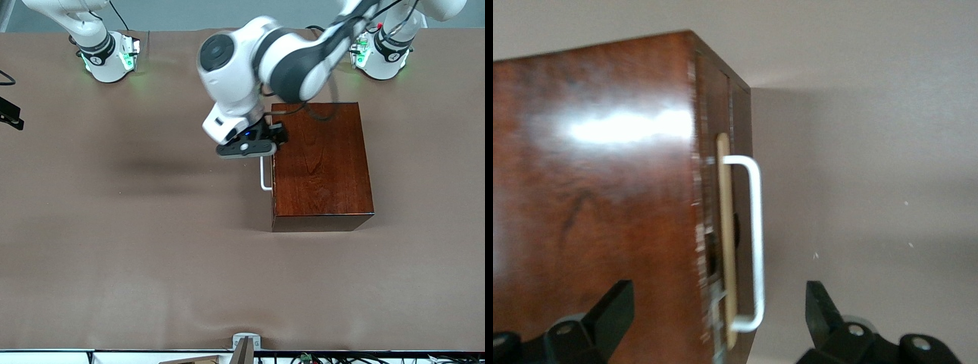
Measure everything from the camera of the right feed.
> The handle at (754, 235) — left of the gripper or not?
nope
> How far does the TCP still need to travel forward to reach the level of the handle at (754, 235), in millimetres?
That'd be 102 mm.
